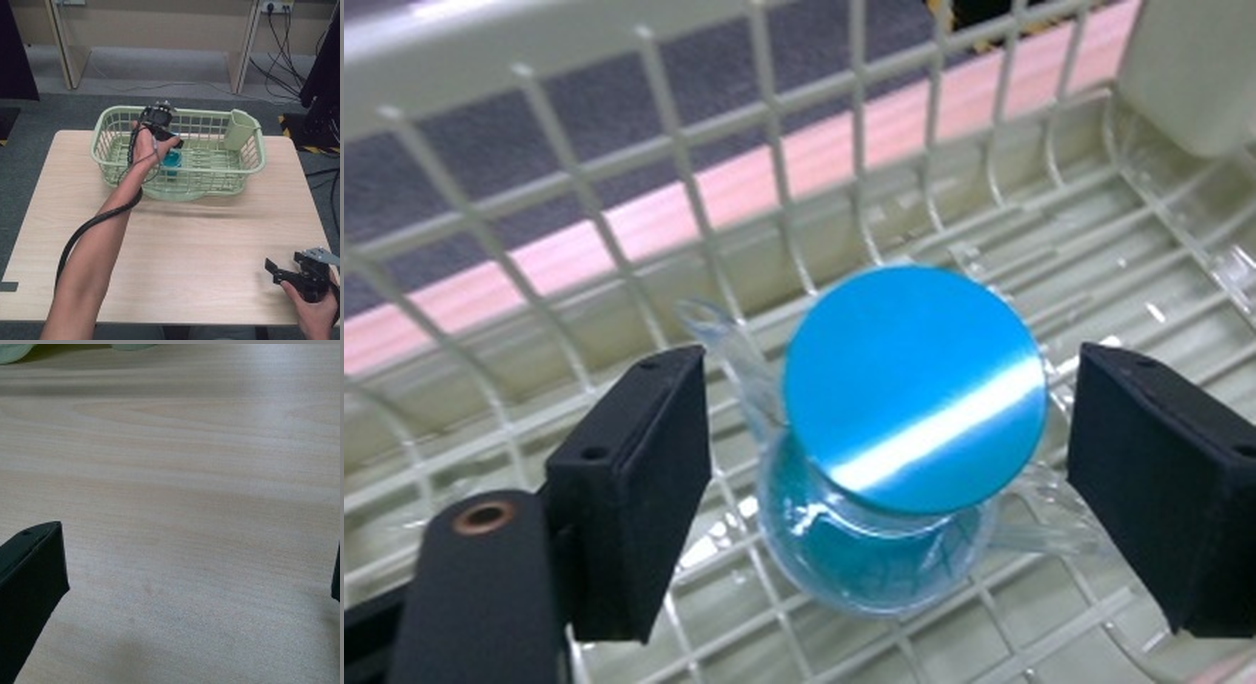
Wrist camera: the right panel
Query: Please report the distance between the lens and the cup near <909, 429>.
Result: around 9.5cm
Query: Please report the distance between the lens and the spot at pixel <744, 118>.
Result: around 18.4cm
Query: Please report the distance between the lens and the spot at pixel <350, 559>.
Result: around 20.9cm
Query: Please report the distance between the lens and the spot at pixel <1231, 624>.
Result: around 6.9cm
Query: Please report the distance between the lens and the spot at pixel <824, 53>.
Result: around 124.2cm
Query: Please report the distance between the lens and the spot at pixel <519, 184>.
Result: around 111.9cm
